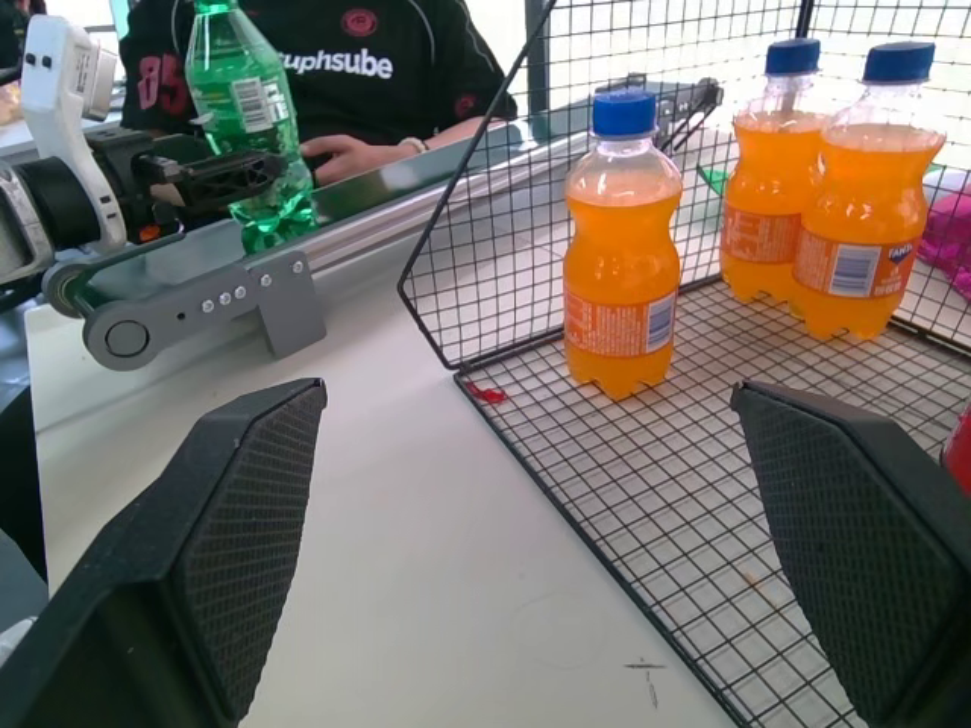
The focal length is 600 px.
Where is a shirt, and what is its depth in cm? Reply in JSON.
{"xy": [383, 72], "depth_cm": 88.4}
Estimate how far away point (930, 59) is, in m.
0.282
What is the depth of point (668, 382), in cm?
35.5
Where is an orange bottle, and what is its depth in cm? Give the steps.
Position in the image: (777, 129)
Endpoints: (756, 293), (792, 39)
Span in pixels = √((792 − 756)² + (293 − 39)²) = 257 px
Actual span ≈ 15.2 cm
Distance = focal length × actual span / span in pixels = 600 × 15.2 / 257 = 35.5 cm
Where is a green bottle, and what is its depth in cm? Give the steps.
Position in the image: (234, 69)
Endpoints: (204, 133), (292, 104)
Span in pixels = √((292 − 204)² + (133 − 104)²) = 93 px
Actual span ≈ 6.1 cm
Distance = focal length × actual span / span in pixels = 600 × 6.1 / 93 = 39.4 cm
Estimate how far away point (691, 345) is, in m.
0.383
